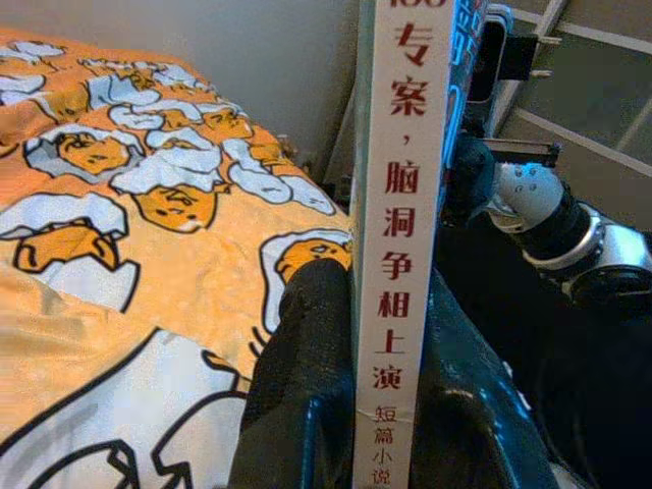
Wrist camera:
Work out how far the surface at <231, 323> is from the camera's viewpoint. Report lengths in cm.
Somewhere near 44.9 cm.

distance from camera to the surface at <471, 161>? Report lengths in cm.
About 20.6 cm from the camera.

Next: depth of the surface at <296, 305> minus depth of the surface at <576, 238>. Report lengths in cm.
Roughly -25.6 cm.

